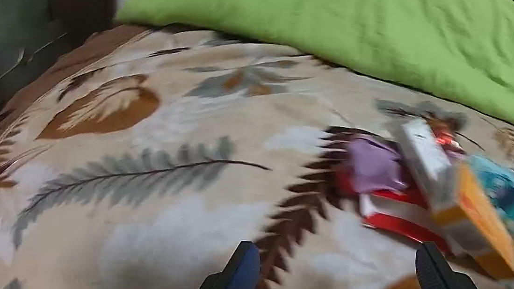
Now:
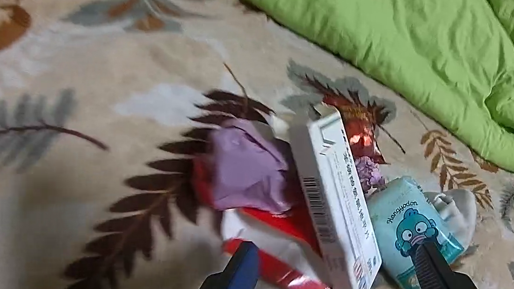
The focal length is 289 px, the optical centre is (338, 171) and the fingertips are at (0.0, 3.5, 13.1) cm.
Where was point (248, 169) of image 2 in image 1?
[376, 161]
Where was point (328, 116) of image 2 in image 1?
[416, 121]
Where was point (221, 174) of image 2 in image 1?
[359, 167]
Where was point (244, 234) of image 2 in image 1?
[378, 210]
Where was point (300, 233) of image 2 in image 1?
[416, 201]
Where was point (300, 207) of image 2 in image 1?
[413, 184]
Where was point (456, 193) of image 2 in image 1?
out of view
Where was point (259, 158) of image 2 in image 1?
[381, 153]
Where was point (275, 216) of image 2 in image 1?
[398, 193]
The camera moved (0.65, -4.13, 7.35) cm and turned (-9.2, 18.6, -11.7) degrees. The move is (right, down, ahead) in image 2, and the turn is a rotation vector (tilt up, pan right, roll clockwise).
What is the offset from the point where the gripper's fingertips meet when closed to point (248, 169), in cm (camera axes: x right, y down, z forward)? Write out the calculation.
Match in image 1: (376, 161)
Lens distortion: small
With the camera's turn undone = (376, 161) rotated by (9.2, -18.6, 11.7) degrees = (288, 112)
Parallax in y = 112 - 169 = -57 px
Pixels from centre = 112 - 171 = -59 px
Depth = (focal length · move down - pixels from centre · move ahead) / parallax = (289 · (-4.13) - (-59) · 7.35) / (-57) = (-1193.57 - (-433.65)) / (-57) = -759.92 / (-57) = 13.3 cm
Right of the camera ≈ -4.3 cm
Down from the camera ≈ -0.1 cm
Offset = (right, down, depth) - fingertips = (-4.3, -0.1, 13.3) - (0.0, 3.5, 13.1) = (-4.3, -3.6, 0.2) cm
If I closed now, would that point be between the fingertips? no
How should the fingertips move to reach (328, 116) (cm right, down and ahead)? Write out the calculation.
Match in image 1: (416, 121)
Lens distortion: small
With the camera's turn undone = (416, 121) rotated by (9.2, -18.6, 11.7) degrees = (335, 82)
Parallax in y = 82 - 116 = -34 px
Pixels from centre = 82 - 171 = -89 px
Depth = (focal length · move down - pixels from centre · move ahead) / parallax = (289 · (-4.13) - (-89) · 7.35) / (-34) = (-1193.57 - (-654.15)) / (-34) = -539.42 / (-34) = 15.9 cm
Right of the camera = (x - centre x) · depth / focal length = (328 - 338) · 15.9 / 289 = -0.6 cm
Down from the camera = (y - centre y) · depth / focal length = (116 - 171) · 15.9 / 289 = -3.0 cm
Offset = (right, down, depth) - fingertips = (-0.6, -3.0, 15.9) - (0.0, 3.5, 13.1) = (-0.6, -6.5, 2.8) cm
If I closed now, would that point be between the fingertips? no
